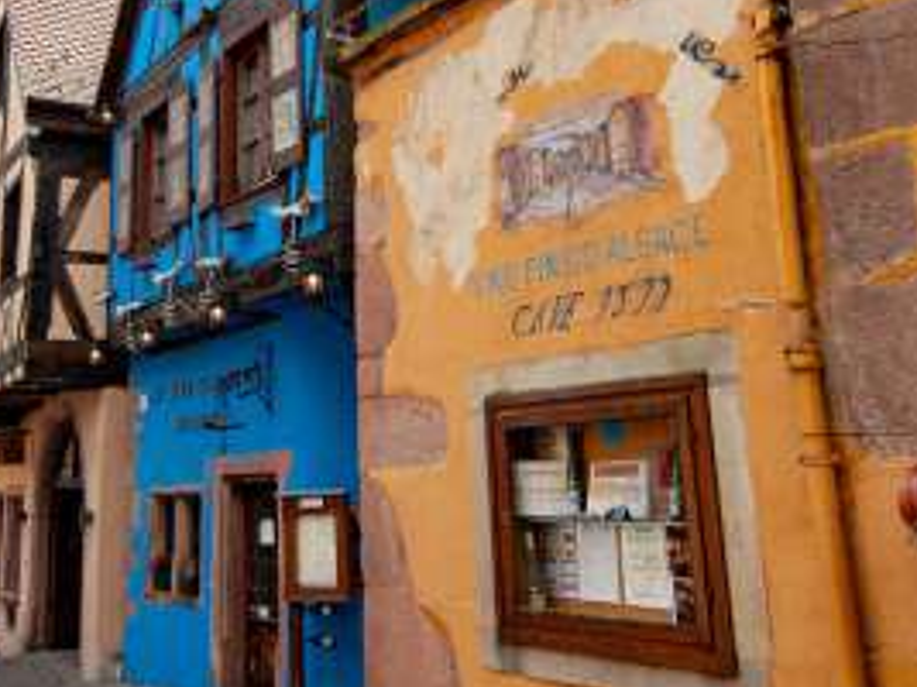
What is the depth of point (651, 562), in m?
4.344
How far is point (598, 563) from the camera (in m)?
4.551
